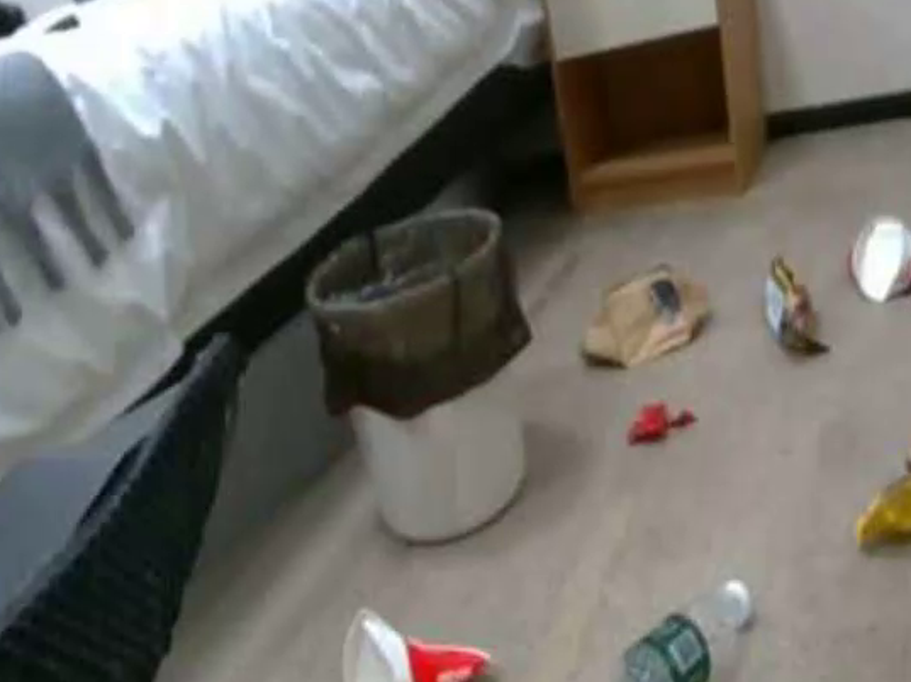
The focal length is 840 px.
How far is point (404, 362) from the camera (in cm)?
94.4
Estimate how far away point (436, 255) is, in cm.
113.7
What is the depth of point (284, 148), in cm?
113.9
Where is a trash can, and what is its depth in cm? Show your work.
Position in the image: (414, 301)
Edge pixels: (328, 405), (512, 357)
Span in pixels = √((512 − 328)² + (405 − 357)²) = 190 px
True span ≈ 22.3 cm
Depth = focal length × true span / span in pixels = 840 × 22.3 / 190 = 98.6 cm
